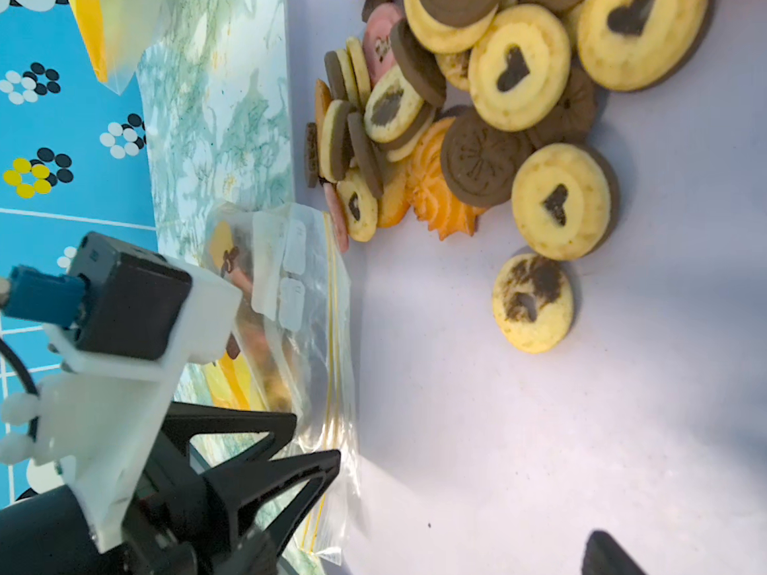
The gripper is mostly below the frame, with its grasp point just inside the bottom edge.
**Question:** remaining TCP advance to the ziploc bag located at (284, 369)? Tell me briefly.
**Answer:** 0.186 m or so.

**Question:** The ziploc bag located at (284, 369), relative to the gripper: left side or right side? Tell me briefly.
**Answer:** Left!

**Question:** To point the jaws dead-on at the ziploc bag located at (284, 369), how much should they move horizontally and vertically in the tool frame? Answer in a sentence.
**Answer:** It's 0.091 m left and 0.082 m down in the gripper's frame.

